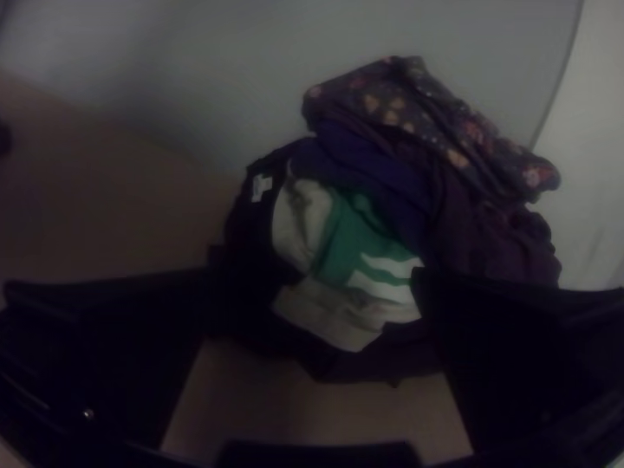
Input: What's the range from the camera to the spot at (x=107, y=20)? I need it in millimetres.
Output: Roughly 461 millimetres.
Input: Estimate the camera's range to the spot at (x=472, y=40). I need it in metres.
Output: Roughly 0.504 metres.
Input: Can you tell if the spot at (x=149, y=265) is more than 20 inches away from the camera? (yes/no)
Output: No.
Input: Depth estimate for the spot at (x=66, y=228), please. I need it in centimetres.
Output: Roughly 23.2 centimetres.
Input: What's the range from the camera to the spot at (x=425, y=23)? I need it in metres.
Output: Roughly 0.491 metres.
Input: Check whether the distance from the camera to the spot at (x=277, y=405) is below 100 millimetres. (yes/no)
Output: No.
